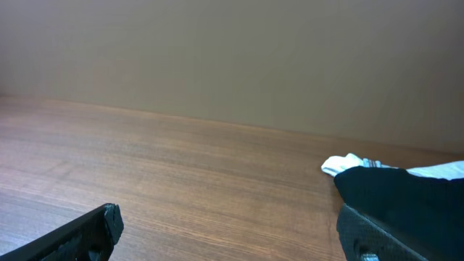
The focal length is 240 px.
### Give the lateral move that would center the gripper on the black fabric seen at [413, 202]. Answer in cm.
27.2 right

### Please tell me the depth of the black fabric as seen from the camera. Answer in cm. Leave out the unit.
34.6

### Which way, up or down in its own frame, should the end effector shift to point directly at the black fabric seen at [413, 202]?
down

